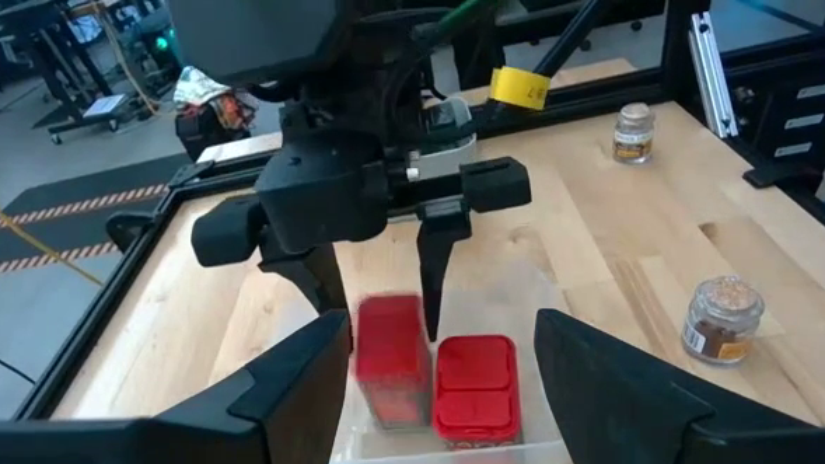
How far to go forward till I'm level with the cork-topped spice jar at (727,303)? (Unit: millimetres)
173 mm
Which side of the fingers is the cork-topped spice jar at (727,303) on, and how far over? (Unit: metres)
Right 0.207 m
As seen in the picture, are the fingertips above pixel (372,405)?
Yes
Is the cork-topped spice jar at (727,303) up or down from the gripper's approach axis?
Down
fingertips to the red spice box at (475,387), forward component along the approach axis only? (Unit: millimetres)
119 mm
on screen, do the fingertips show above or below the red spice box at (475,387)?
Above
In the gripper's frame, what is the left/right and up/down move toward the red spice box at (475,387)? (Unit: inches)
Right 1.3 in and down 4.0 in
